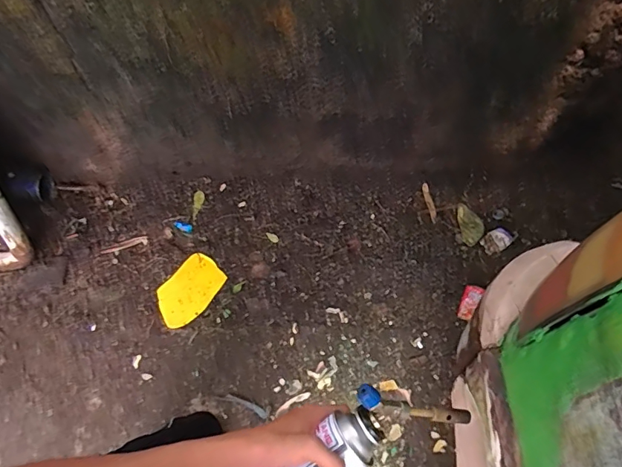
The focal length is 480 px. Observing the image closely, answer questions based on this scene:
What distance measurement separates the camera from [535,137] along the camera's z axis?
140.2 cm

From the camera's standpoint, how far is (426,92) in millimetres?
1256

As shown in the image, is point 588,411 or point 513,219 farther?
point 513,219

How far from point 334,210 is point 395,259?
251mm

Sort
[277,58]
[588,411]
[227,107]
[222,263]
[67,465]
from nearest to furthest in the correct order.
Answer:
[588,411]
[67,465]
[277,58]
[227,107]
[222,263]

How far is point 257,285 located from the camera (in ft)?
4.641

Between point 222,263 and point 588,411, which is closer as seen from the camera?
point 588,411

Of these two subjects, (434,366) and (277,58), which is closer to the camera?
(277,58)

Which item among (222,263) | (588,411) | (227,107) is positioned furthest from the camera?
(222,263)

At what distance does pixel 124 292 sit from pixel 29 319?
0.262m

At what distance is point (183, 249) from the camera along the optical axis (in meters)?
1.461

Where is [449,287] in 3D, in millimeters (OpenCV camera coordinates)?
(409, 158, 1406)

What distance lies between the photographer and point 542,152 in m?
1.505

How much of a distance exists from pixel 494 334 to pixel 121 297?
1129mm

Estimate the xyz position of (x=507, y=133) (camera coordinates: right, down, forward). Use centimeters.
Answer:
(57.3, -29.1, 139.0)

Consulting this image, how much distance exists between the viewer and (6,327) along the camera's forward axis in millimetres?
1339

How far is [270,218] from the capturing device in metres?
1.499

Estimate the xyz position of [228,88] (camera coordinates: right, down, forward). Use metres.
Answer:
(-0.211, -0.371, 1.221)

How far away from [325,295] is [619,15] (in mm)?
989

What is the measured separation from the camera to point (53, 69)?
112.4cm

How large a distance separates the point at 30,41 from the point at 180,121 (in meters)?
0.387

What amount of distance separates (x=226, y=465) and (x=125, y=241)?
1132 mm

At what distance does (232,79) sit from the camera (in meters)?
1.197
